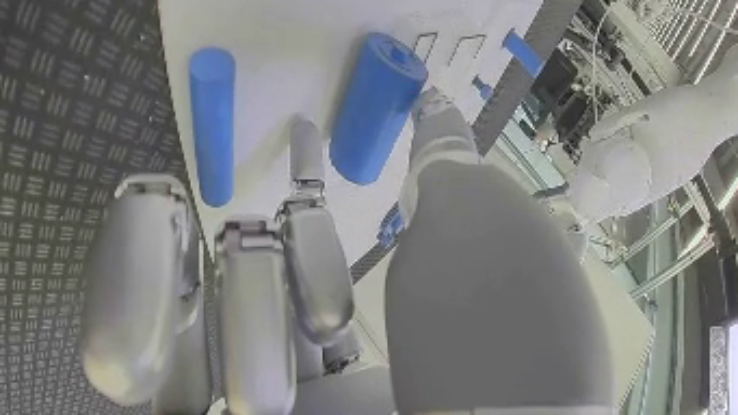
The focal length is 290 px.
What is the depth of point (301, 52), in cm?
11.3
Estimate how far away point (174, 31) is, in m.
0.070
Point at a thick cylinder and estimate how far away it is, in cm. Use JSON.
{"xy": [379, 104], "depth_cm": 13.2}
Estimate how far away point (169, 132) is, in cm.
9.2
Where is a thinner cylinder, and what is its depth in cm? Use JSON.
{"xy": [213, 124], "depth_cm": 8.4}
